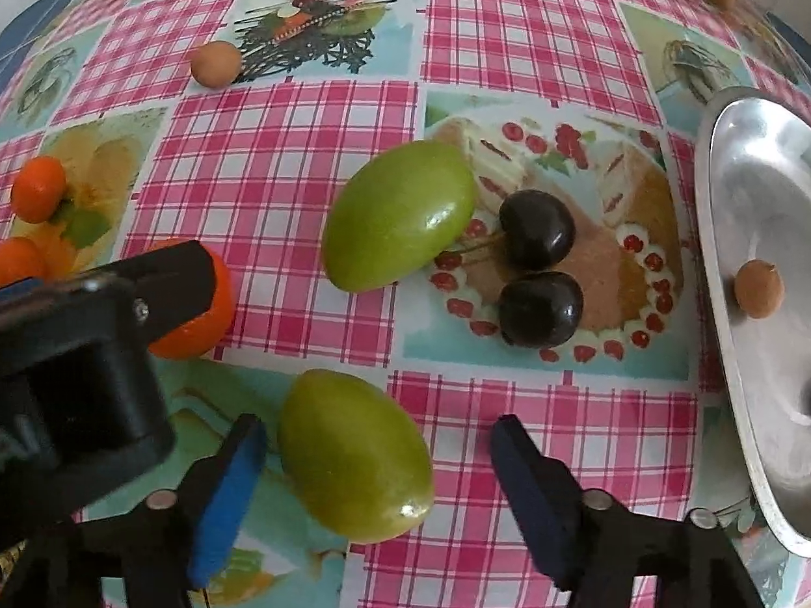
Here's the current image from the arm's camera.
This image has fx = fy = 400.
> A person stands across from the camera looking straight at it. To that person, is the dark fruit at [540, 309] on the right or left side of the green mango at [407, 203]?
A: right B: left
B: left
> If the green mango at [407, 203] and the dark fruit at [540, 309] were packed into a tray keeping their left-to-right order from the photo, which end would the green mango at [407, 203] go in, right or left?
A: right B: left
B: left
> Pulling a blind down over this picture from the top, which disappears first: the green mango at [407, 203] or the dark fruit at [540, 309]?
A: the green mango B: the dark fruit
A: the green mango
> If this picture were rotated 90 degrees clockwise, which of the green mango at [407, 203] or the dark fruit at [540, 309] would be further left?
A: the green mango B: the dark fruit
B: the dark fruit
